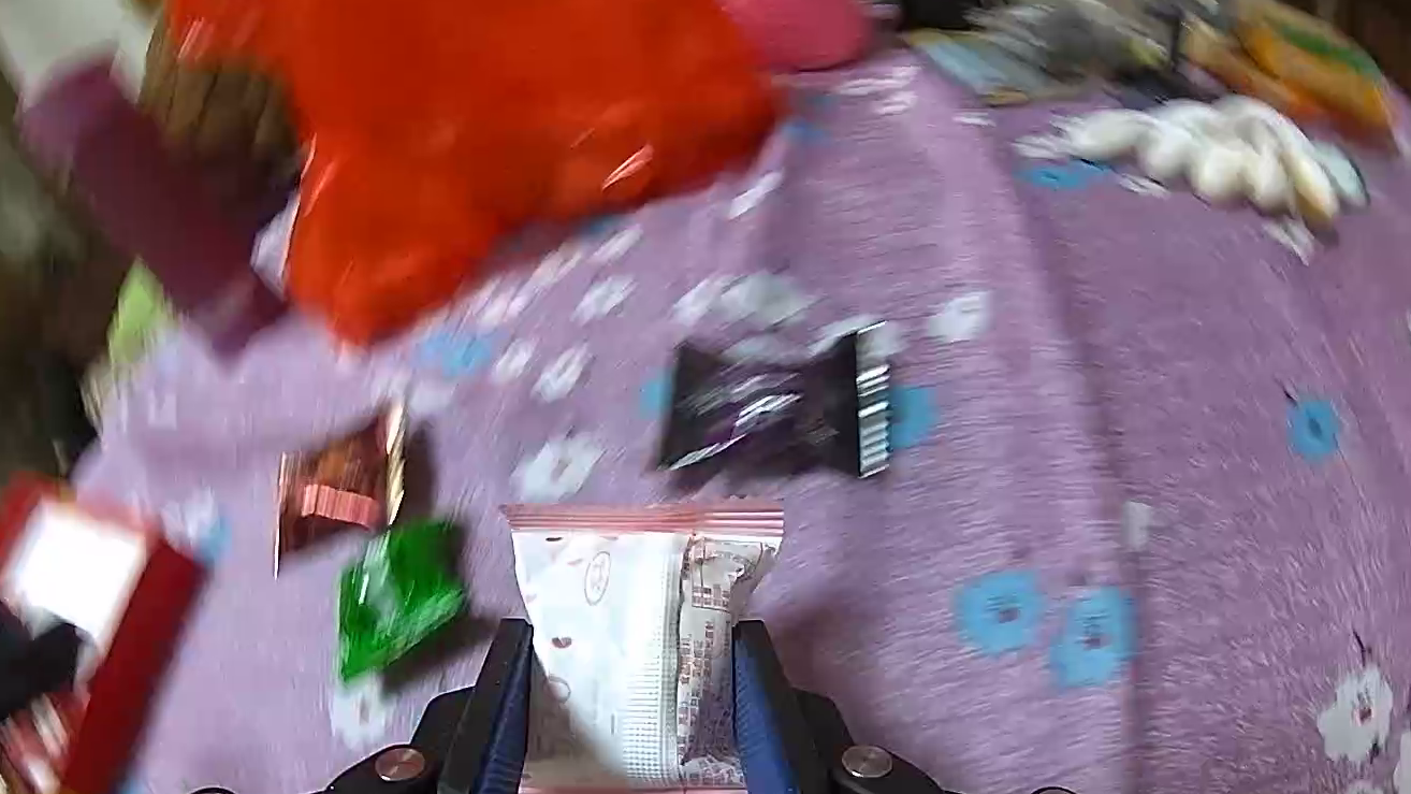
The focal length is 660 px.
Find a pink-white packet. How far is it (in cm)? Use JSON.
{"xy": [637, 594], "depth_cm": 11.7}
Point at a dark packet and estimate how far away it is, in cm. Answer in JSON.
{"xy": [822, 410], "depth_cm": 16.4}
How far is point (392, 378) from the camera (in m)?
0.264
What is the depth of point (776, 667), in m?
0.101
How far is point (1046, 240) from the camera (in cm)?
17.6
